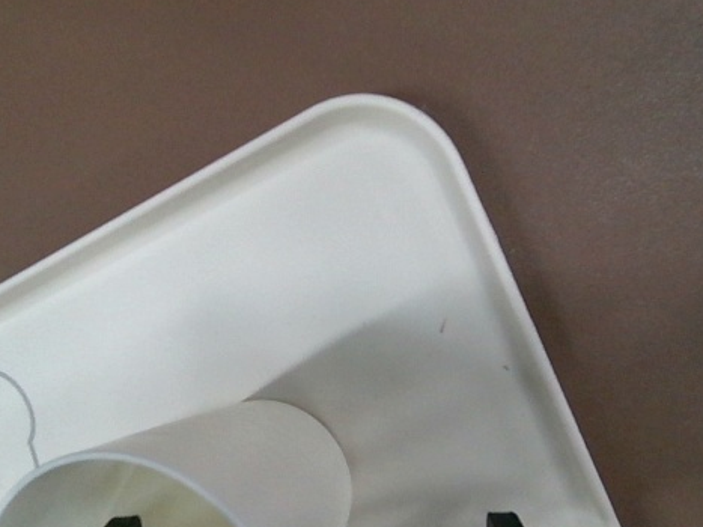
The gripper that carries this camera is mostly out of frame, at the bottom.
> How long is a straight line from the fingertips to the tray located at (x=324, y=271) (cm)?
7.6 centimetres
> How much lateral travel brings the tool tip in line with the white cup (cm)?
1.3 centimetres left
> How far from the camera would you say the white cup is (cm)?
12.4 centimetres
> In the hand cam, gripper up or down to aim squarely at the white cup?
Up
